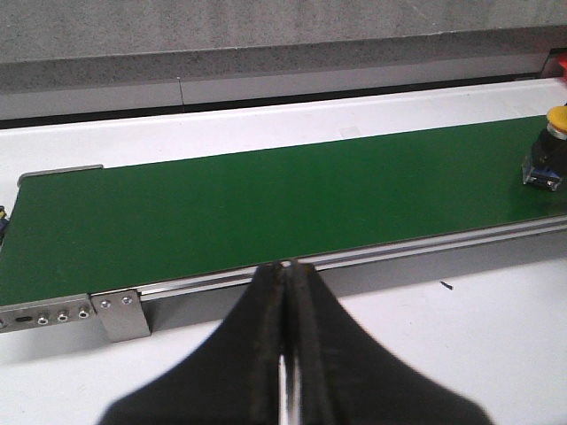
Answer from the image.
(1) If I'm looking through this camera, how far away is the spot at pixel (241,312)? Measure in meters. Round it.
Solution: Approx. 0.09 m.
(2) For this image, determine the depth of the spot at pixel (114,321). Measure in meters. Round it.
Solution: Approx. 0.36 m.
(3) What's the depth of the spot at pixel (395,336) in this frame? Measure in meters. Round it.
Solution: Approx. 0.39 m.
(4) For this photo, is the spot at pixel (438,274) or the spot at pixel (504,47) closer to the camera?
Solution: The spot at pixel (438,274).
